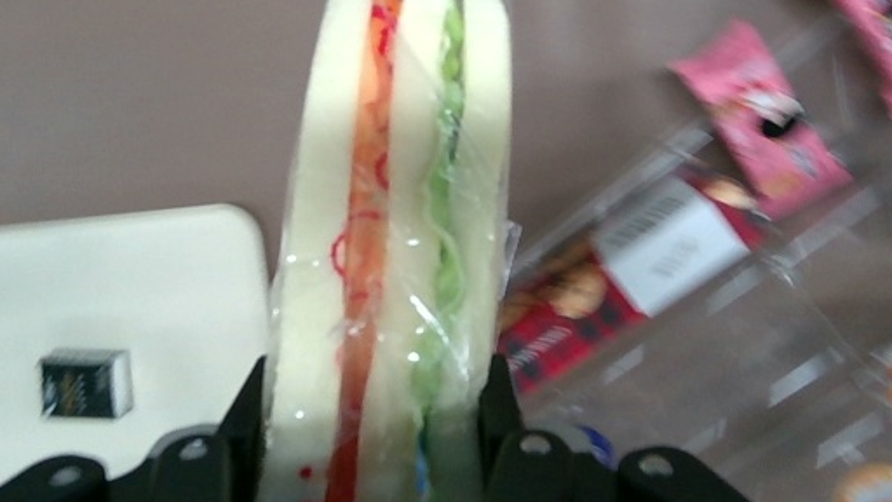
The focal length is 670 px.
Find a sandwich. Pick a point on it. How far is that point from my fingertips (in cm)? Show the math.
Where the fingertips would meet: at (387, 383), depth ~ 15.5 cm
Sandwich: at (389, 283), depth ~ 13.8 cm
Forward = object depth - fingertip depth = 13.8 - 15.5 = -1.7 cm
Right of the fingertips ~ 0.2 cm
Down from the fingertips ~ -2.6 cm
Distance = sqrt(forward**2 + right**2 + down**2) = sqrt((-1.7)**2 + 0.2**2 + (-2.6)**2) = 3.1 cm
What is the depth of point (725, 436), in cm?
52.3
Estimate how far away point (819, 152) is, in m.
0.437
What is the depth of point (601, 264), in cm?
42.9
